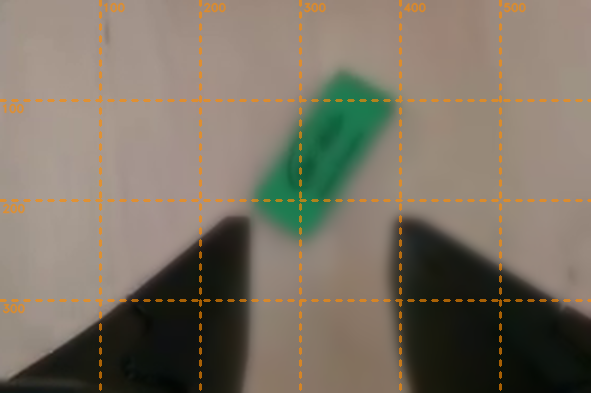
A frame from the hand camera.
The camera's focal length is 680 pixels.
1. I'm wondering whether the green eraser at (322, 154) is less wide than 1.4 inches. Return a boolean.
true
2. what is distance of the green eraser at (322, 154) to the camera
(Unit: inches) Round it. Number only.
8
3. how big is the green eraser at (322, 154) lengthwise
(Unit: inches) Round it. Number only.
2
